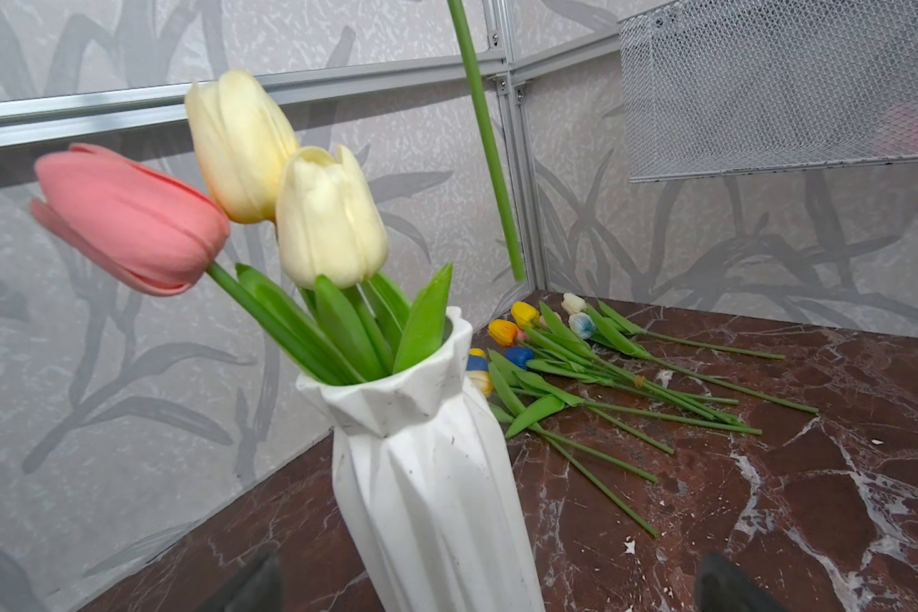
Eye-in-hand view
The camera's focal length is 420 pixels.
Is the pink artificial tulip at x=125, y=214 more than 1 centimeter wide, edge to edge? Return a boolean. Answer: True
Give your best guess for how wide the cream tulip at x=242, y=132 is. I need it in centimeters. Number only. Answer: 3.1
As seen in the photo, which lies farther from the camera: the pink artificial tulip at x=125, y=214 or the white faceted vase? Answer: white faceted vase
